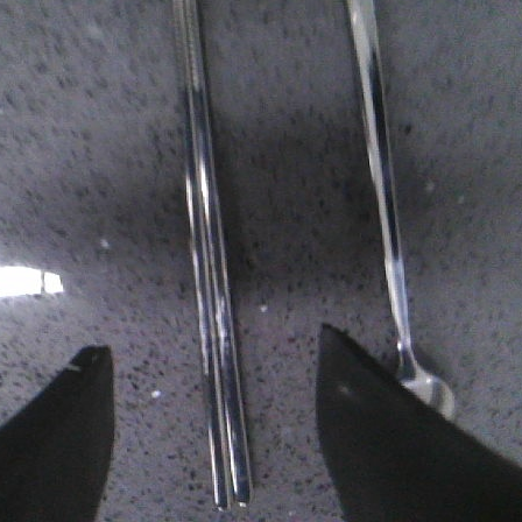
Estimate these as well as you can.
| TCP to the slim shiny metal utensil at pixel 226,422 along tool axis | 6.5 centimeters |
| the slim shiny metal utensil at pixel 226,422 L-R distance from jaws | Right: 0.3 centimeters |
| wrist frame vert delta from the tool axis to the slim shiny metal utensil at pixel 226,422 | Down: 6.2 centimeters |
